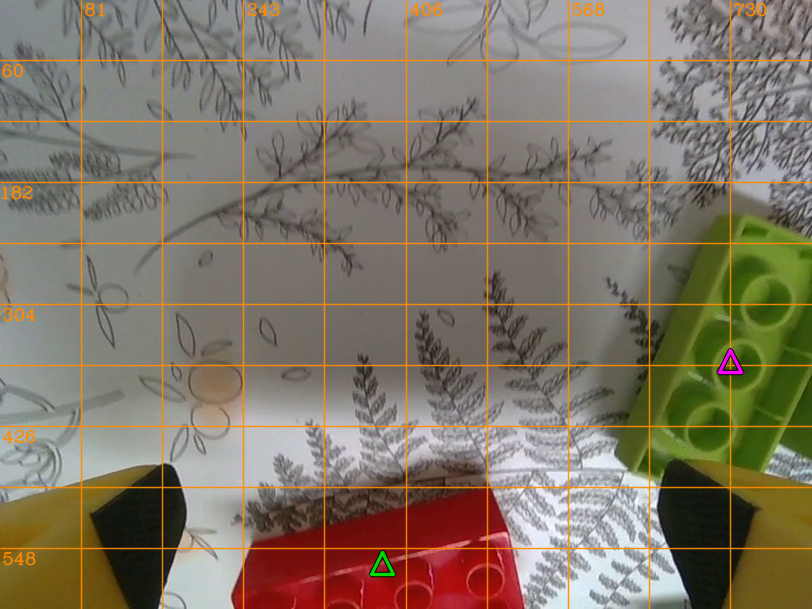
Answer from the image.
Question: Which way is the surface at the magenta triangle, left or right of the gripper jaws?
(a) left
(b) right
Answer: (b)

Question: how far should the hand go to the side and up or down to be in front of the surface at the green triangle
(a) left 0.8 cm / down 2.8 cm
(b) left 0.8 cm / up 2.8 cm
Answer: (a)

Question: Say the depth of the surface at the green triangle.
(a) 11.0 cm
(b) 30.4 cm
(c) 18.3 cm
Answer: (a)

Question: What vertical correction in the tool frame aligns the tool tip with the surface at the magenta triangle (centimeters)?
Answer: Up 0.9 cm

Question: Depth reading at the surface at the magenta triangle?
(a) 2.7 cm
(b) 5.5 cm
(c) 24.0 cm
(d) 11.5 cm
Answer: (d)

